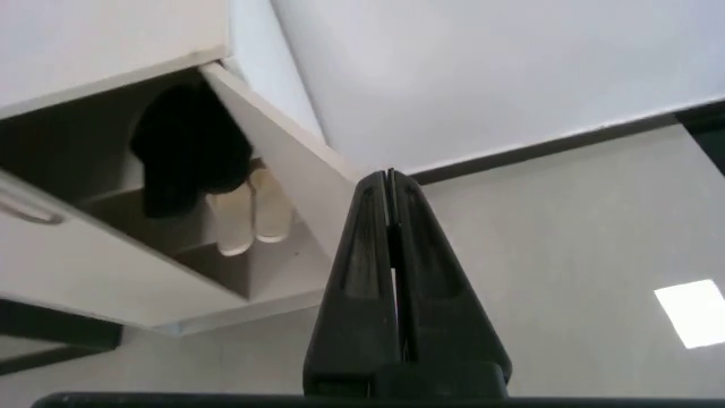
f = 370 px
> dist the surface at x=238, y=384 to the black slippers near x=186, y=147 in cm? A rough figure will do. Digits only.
79
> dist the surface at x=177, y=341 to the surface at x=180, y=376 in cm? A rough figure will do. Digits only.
10
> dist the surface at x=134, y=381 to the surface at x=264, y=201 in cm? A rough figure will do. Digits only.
79
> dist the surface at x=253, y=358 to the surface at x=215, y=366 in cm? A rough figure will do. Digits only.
12
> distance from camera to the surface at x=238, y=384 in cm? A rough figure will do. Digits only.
106
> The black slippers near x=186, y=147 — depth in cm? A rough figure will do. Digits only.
57
